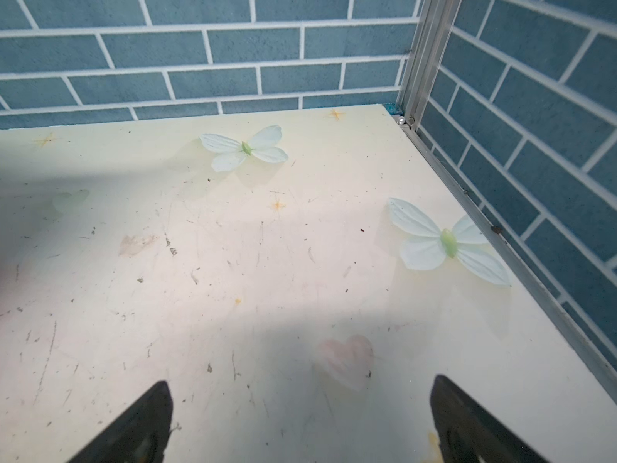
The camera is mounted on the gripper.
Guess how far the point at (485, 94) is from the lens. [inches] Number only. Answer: 12.1
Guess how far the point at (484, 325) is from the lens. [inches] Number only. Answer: 7.6
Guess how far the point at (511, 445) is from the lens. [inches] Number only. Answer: 2.5
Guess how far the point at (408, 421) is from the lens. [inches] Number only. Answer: 6.0
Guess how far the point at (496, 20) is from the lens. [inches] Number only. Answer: 11.4
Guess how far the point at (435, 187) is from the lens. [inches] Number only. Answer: 11.6
